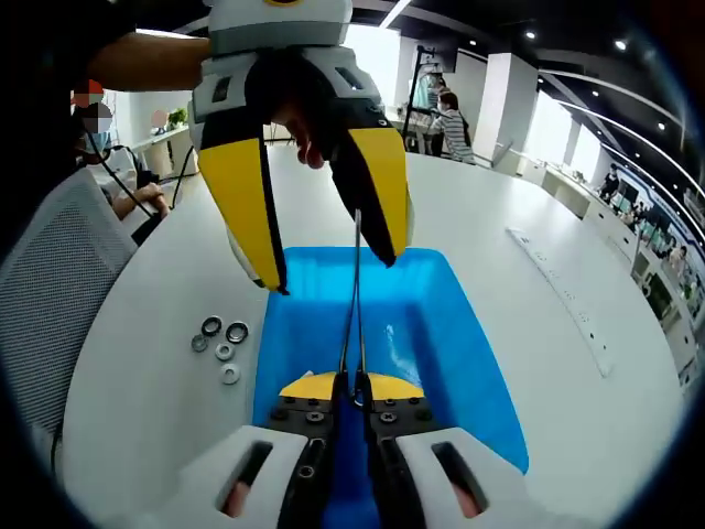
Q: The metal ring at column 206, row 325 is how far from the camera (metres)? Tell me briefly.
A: It's 0.158 meters away.
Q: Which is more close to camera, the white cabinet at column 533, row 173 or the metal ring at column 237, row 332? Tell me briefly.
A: The closer one is the metal ring.
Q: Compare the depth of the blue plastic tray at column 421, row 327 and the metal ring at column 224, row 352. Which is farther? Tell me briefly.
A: That's the blue plastic tray.
